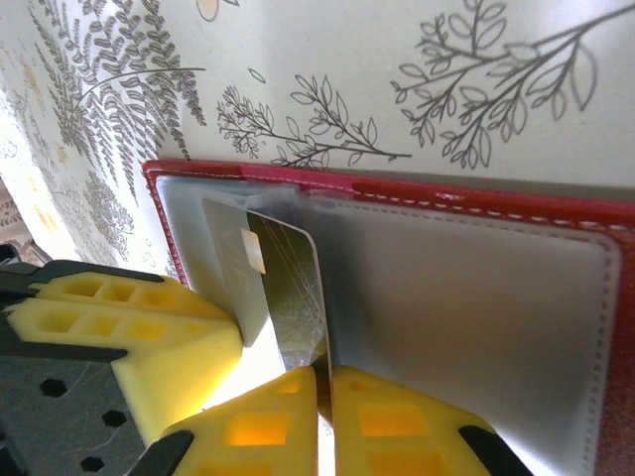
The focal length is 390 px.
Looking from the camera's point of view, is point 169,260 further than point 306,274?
Yes

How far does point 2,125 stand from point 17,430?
32.2 cm

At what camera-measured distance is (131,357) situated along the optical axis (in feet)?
0.33

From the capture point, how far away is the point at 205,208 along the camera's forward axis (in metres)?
0.12

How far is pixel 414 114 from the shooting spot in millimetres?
67

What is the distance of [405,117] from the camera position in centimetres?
6.8

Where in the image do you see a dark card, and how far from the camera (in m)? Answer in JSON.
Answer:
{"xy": [290, 297], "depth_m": 0.098}

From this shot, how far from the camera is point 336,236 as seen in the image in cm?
8.8

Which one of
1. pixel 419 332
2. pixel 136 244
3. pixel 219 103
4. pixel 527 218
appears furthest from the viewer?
pixel 136 244

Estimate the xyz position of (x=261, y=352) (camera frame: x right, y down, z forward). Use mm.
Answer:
(-19, 37, 126)

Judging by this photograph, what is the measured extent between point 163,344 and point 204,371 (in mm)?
17

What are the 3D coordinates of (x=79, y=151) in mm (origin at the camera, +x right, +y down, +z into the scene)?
(-130, -47, 207)

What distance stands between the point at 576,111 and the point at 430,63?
0.88 inches

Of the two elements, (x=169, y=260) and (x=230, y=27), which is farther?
(x=169, y=260)

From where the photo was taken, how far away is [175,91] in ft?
0.38

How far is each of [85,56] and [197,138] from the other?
0.07m

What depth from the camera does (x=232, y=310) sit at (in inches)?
5.10

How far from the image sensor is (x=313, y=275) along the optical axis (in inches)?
3.43
